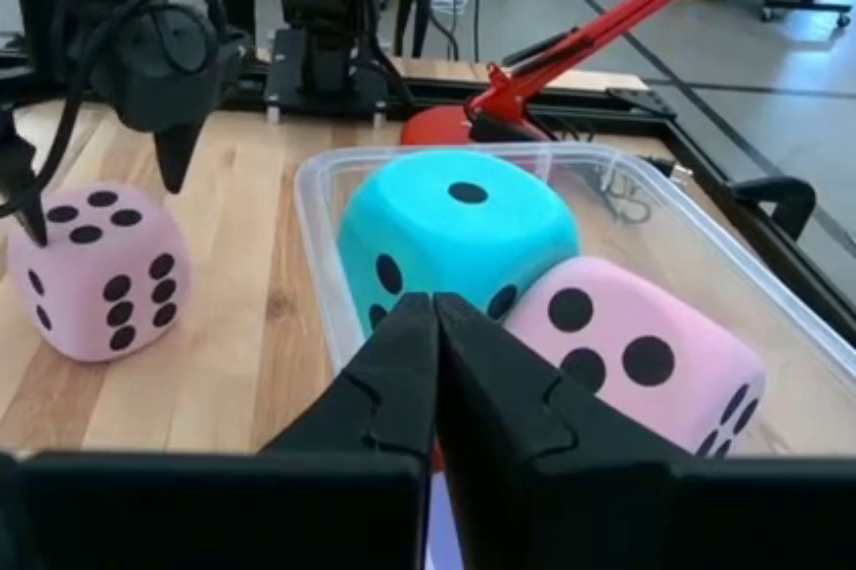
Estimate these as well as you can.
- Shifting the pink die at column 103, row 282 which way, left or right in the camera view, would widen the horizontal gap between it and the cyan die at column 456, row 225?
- Left.
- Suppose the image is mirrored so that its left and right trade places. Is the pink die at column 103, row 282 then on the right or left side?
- Right.
